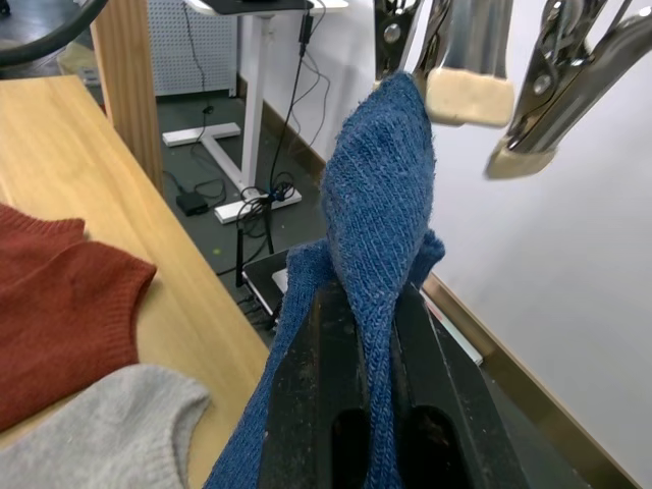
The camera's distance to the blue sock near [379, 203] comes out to 3.2 in.
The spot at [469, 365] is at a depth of 2.6 in.
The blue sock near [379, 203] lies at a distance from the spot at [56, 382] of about 8.7 in.
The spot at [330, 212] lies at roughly 3.5 in from the camera.
